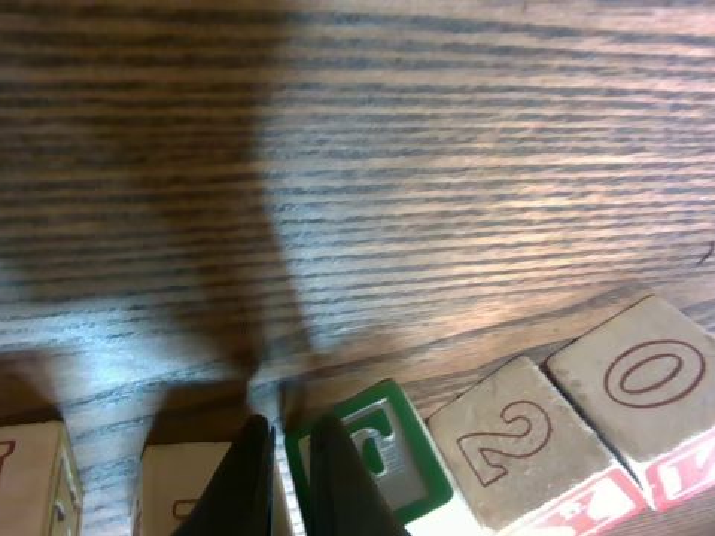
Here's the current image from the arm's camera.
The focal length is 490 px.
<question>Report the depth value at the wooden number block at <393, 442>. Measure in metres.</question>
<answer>Approx. 0.098 meters</answer>
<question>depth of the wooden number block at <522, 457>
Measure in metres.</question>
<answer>Approx. 0.103 meters</answer>
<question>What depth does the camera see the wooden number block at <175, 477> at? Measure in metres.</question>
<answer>Approx. 0.097 meters</answer>
